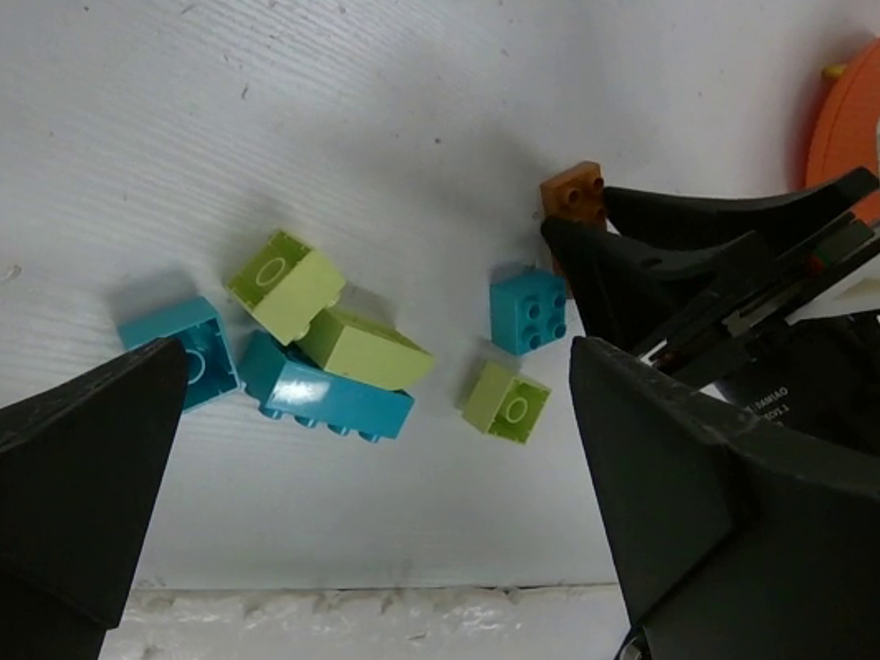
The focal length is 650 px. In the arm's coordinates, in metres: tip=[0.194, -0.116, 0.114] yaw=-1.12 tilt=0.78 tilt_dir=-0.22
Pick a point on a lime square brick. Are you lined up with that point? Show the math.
Lime square brick: at (288, 283)
Spot straight below the gripper: (228, 251)
Error right in the image: about 0.011 m
Error up in the image: about -0.007 m
Image right, in the arm's axes = (cos(yaw), sin(yaw)) = (cos(-1.12), sin(-1.12)) = (0.436, -0.900)
Image up, in the arm's axes = (-sin(yaw), cos(yaw)) = (0.900, 0.436)
Move = error right * image right + error up * image up = 0.011 * (0.436, -0.900) + (-0.007) * (0.900, 0.436) = (-0.002, -0.013) m
Goal = tip + move = (0.194, -0.116) + (-0.002, -0.013) = (0.192, -0.129) m
Distance to move = sqrt((-0.002)^2 + (-0.013)^2) = 0.013 m
Lined up (within 0.02 m)? 0.013 < 0.02, so yes
